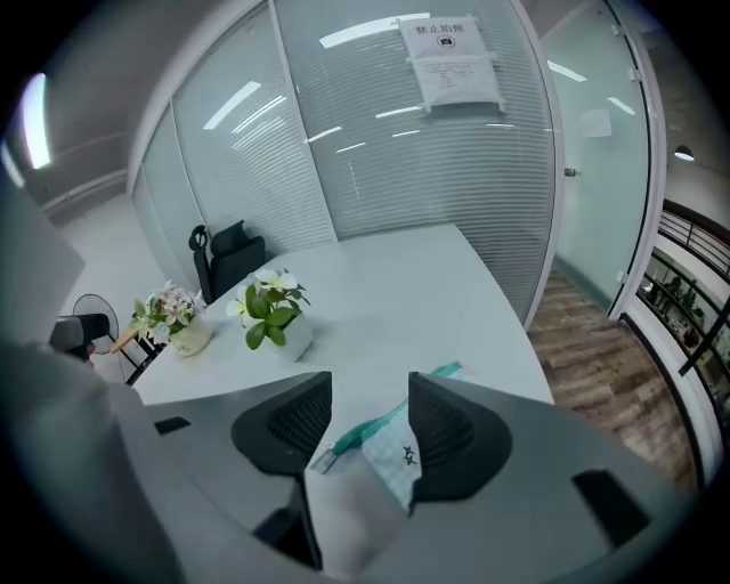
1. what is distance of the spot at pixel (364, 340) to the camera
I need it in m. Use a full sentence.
The spot at pixel (364, 340) lies at roughly 0.277 metres from the camera.
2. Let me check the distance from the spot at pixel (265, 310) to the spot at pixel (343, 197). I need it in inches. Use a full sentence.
The segment joining the spot at pixel (265, 310) and the spot at pixel (343, 197) has a length of 28.3 inches.
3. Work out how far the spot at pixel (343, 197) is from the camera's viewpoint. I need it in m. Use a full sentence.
Measured from the camera, the spot at pixel (343, 197) is 0.759 metres away.
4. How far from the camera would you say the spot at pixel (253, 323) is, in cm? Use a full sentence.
Along the camera's viewing axis, the spot at pixel (253, 323) is 21.1 centimetres out.
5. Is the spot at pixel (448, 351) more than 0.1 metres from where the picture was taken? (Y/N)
Y
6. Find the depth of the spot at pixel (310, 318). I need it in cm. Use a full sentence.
The estimated depth of the spot at pixel (310, 318) from the camera is 36.0 centimetres.
